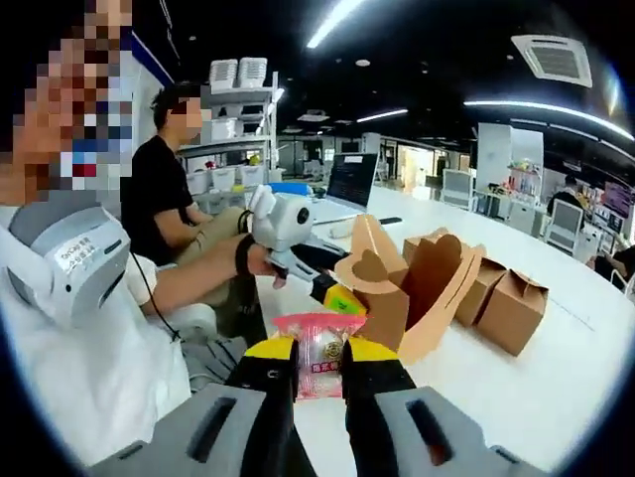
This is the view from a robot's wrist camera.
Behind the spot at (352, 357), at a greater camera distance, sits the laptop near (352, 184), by 80 centimeters.
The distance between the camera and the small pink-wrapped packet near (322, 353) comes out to 10 centimeters.
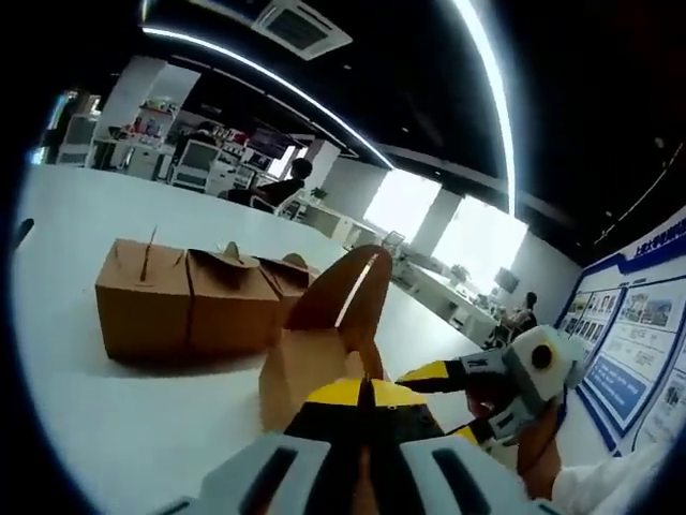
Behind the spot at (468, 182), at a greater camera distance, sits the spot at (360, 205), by 146 centimeters.
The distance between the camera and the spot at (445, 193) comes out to 442 centimeters.
